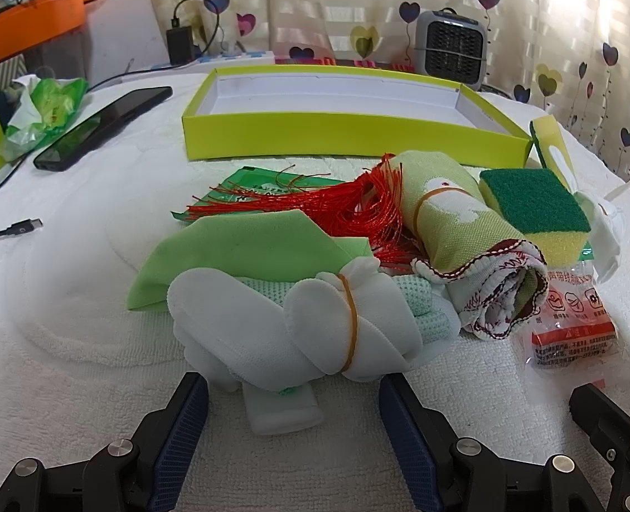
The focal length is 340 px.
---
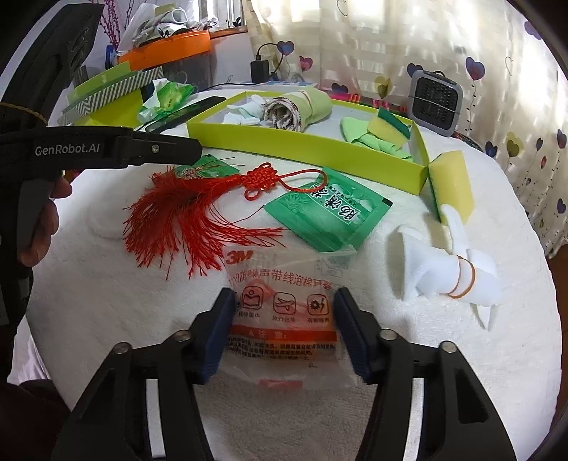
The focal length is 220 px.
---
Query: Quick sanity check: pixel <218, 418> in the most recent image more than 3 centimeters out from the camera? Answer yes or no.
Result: Yes.
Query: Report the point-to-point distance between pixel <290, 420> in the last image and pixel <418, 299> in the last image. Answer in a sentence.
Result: Measured in 3D, the distance from pixel <290, 420> in the last image to pixel <418, 299> in the last image is 10.6 centimeters.
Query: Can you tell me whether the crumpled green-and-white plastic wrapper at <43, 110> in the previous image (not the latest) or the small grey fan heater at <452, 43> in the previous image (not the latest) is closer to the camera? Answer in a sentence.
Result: Looking at the crumpled green-and-white plastic wrapper at <43, 110> in the previous image (not the latest) and the small grey fan heater at <452, 43> in the previous image (not the latest), what sits nearer the lens is the crumpled green-and-white plastic wrapper.
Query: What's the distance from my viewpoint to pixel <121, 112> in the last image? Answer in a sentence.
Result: Relative to the camera, pixel <121, 112> in the last image sits at a depth of 33.1 centimeters.
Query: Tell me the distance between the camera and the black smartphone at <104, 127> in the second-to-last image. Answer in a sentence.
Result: In camera coordinates, the black smartphone at <104, 127> in the second-to-last image has a depth of 27.1 centimeters.
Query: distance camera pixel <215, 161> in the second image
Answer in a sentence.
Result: From where the picture was taken, pixel <215, 161> in the second image is about 21.9 centimeters away.
